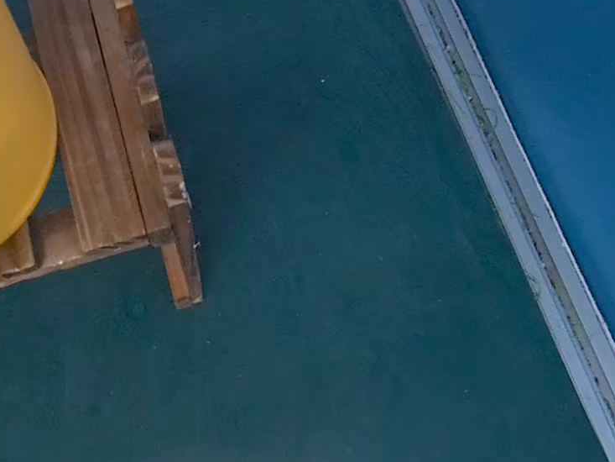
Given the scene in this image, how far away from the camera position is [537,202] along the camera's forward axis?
416 mm

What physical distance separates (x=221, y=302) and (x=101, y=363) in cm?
8.1

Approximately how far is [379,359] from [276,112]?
0.16 metres

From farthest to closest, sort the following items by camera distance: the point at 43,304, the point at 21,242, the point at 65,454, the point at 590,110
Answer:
the point at 590,110 → the point at 43,304 → the point at 65,454 → the point at 21,242

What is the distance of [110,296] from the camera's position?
1.083 ft

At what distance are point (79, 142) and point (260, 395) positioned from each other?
18.7 centimetres

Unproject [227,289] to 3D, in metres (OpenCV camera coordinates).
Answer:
(-0.051, 0.034, 0.345)

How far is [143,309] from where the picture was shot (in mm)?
331

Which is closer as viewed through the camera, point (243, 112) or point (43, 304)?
point (43, 304)

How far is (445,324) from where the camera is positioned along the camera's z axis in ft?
1.19

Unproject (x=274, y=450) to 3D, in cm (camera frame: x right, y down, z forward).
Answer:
(-2.1, 11.7, 32.1)

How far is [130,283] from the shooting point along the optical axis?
0.34m

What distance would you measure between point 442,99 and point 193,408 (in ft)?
0.82

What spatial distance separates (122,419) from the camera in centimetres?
30.9

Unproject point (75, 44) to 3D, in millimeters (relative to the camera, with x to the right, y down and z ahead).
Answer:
(-90, -67, 208)

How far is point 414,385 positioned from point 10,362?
0.24 meters

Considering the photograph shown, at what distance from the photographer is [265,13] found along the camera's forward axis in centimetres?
41.3

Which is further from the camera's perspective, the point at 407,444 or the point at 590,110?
the point at 590,110

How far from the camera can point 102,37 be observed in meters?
0.21

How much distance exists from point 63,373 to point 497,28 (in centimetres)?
36.2

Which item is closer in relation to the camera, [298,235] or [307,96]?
[298,235]

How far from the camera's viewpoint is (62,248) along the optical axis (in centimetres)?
18.9

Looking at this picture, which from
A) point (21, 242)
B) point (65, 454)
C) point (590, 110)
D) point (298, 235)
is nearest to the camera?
point (21, 242)
